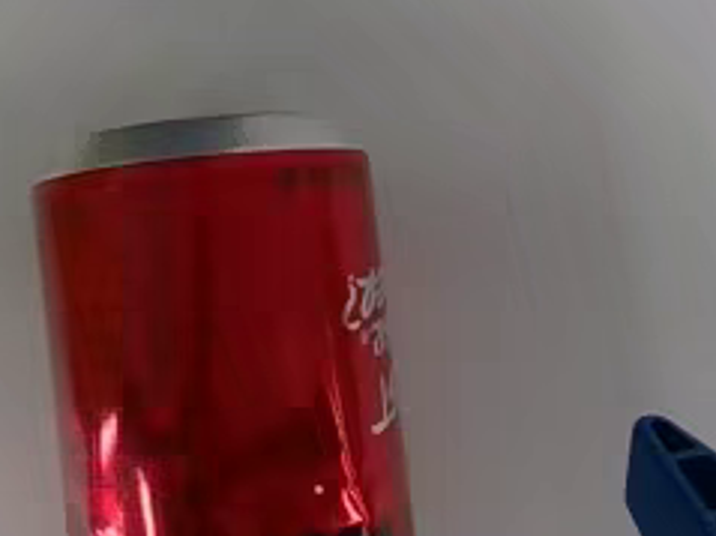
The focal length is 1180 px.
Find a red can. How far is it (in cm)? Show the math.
Position in the image: (241, 528)
Endpoints: (71, 535), (409, 504)
Size in pixels = √((409 - 71)² + (535 - 504)²) = 339 px
Physical size ≈ 4.8 cm
Depth = focal length × physical size / size in pixels = 1180 × 4.8 / 339 = 16.7 cm
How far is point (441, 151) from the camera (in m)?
0.211
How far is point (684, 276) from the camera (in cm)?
20.5
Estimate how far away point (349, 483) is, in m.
0.160
